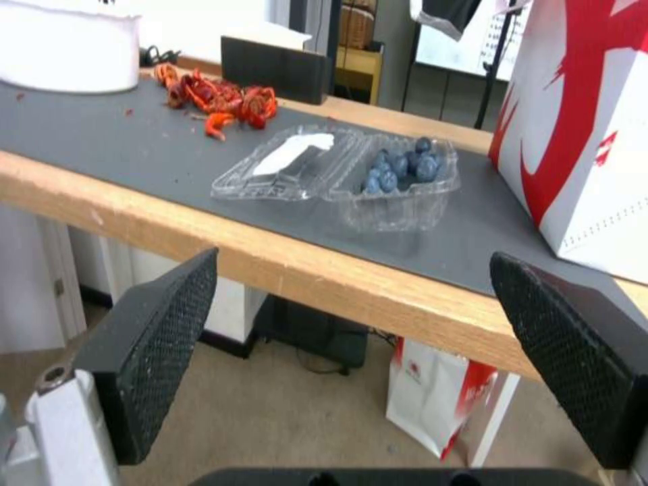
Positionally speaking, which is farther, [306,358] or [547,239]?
[306,358]

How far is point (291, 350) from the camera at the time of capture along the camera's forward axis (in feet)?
4.128

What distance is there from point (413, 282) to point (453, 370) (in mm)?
787

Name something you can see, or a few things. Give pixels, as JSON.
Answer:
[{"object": "container", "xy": [352, 171]}]

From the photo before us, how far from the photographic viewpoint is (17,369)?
1.082 m

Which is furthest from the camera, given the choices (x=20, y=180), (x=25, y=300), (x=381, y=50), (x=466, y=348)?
(x=381, y=50)

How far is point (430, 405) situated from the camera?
0.989 m

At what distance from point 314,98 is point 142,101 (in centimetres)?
33.8

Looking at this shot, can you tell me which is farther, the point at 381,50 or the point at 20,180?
the point at 381,50

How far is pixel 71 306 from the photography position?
44.65 inches

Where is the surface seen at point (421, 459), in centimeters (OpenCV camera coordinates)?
(30.2, 50.7, 102.4)

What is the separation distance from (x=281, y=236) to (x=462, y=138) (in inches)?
21.40

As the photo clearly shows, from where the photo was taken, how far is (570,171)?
290mm

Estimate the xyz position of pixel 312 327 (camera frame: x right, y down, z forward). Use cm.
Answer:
(-4.8, 24.2, 127.0)

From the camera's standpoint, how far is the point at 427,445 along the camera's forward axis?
1.031 meters

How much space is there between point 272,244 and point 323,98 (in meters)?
0.555

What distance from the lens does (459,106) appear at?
2.568 meters

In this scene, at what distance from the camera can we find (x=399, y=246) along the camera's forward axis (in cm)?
27.1
